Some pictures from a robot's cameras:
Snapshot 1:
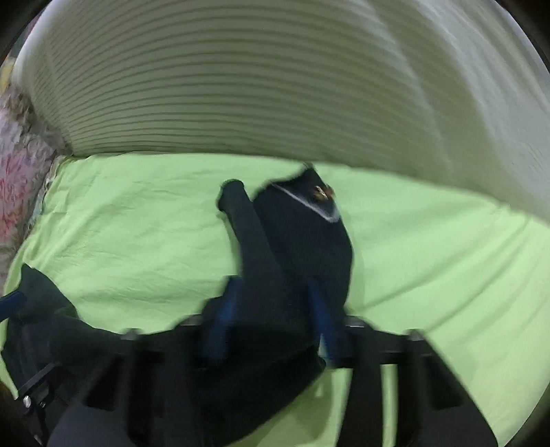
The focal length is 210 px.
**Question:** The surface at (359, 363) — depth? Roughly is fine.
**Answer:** 6 cm.

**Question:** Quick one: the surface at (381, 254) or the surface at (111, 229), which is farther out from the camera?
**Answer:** The surface at (111, 229).

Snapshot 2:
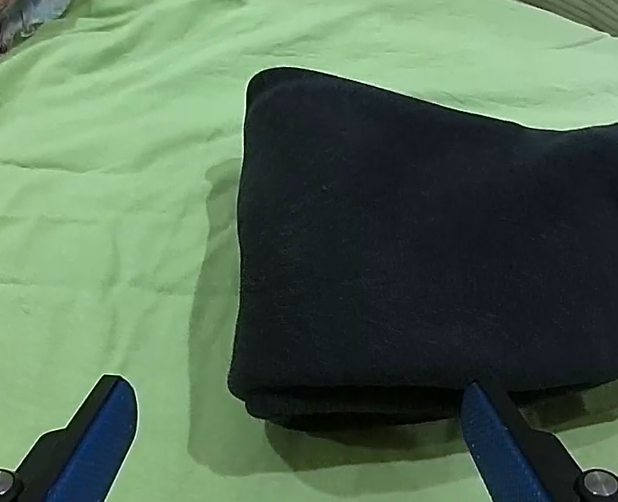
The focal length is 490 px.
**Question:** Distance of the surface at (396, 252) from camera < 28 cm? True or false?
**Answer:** True.

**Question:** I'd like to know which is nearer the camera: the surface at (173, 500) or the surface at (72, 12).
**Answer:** The surface at (173, 500).

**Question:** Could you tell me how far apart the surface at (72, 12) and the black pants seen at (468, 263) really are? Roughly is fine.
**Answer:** 37 cm.

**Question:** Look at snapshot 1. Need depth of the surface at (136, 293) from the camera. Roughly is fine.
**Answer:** 16 cm.

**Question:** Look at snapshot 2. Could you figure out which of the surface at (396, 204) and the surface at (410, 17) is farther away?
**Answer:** The surface at (410, 17).

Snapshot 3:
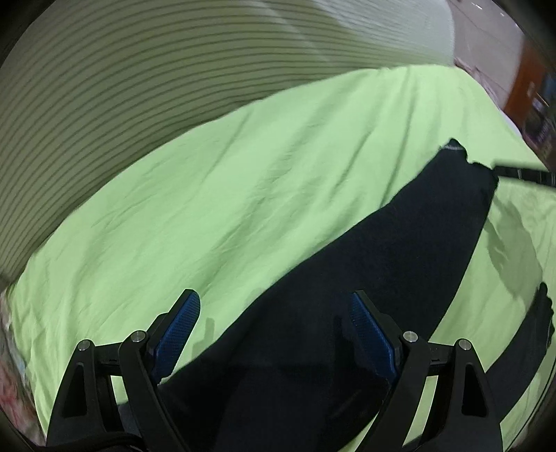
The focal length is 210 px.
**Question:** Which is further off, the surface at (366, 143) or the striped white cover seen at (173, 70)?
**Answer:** The surface at (366, 143).

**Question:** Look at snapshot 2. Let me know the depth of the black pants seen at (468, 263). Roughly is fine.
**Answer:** 19 cm.

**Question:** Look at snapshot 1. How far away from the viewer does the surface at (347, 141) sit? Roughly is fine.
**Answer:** 20 cm.

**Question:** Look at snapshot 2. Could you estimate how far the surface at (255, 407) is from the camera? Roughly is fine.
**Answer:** 16 cm.

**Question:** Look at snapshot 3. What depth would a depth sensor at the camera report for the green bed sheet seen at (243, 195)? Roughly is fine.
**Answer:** 17 cm.

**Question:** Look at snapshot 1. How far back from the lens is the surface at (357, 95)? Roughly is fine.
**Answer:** 15 cm.

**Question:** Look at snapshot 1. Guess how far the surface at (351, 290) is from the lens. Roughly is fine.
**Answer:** 16 cm.

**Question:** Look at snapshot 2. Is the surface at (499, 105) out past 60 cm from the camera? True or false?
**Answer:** False.

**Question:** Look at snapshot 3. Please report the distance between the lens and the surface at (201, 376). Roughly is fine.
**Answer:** 12 cm.

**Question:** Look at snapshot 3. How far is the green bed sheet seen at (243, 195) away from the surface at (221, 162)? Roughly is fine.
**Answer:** 4 cm.

